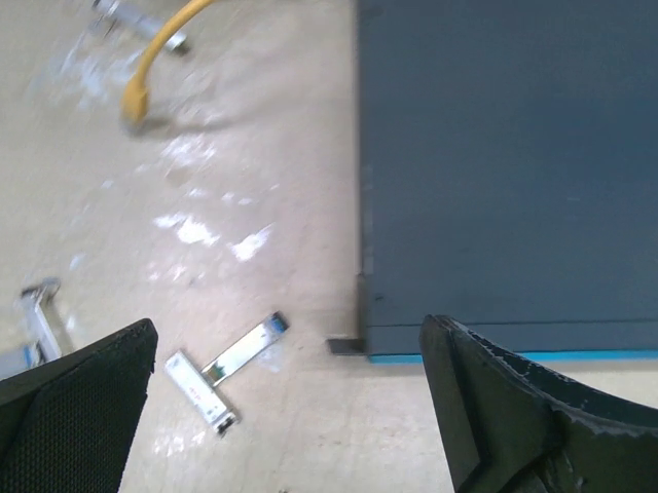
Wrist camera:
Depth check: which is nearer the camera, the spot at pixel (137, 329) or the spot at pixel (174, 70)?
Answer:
The spot at pixel (137, 329)
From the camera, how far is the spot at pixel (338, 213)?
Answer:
27.7 cm
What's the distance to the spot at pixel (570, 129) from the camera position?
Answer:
24.2 cm
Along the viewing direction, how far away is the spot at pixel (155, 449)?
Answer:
26.4 cm
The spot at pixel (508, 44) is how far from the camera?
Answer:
24.2 cm
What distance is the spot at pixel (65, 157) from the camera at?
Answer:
27.0 cm
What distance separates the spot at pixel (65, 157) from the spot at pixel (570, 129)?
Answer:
29.7 cm
